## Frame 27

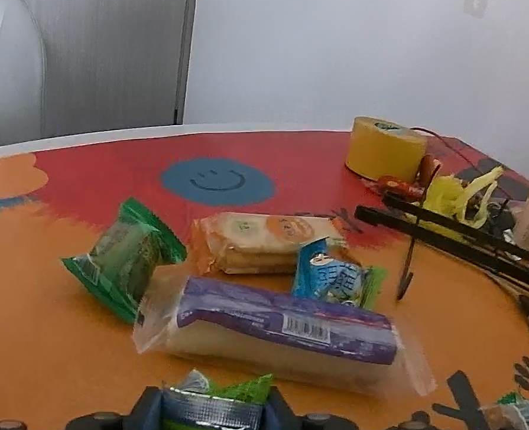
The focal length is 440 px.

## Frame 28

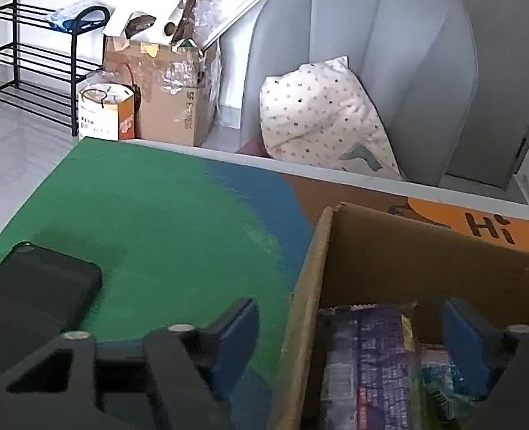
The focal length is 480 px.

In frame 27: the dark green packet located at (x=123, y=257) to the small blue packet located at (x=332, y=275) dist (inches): 4.4
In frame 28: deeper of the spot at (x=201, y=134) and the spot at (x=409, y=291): spot at (x=201, y=134)
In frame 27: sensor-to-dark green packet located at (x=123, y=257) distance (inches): 8.5
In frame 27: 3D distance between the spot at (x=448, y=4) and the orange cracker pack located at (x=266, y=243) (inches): 30.3
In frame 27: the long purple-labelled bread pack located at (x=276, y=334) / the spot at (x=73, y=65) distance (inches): 70.2
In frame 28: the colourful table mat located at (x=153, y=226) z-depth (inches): 15.1
